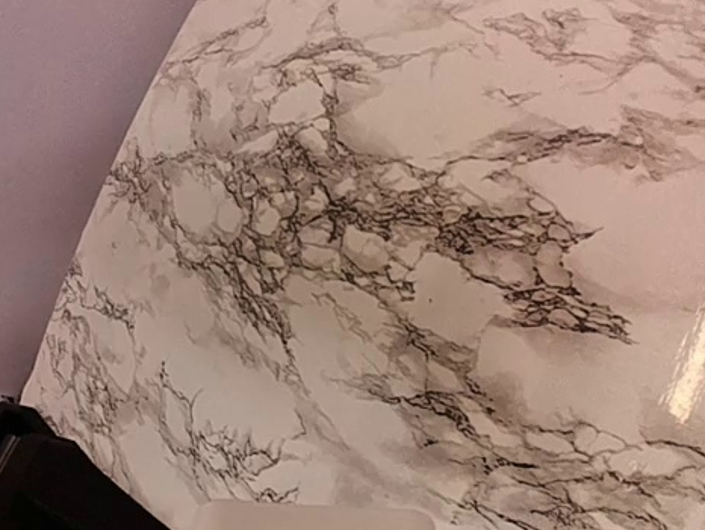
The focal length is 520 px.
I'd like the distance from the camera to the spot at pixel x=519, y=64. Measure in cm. 29.4 cm.
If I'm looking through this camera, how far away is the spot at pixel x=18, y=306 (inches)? 22.2 in.
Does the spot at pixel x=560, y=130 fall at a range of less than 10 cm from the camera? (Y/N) N.
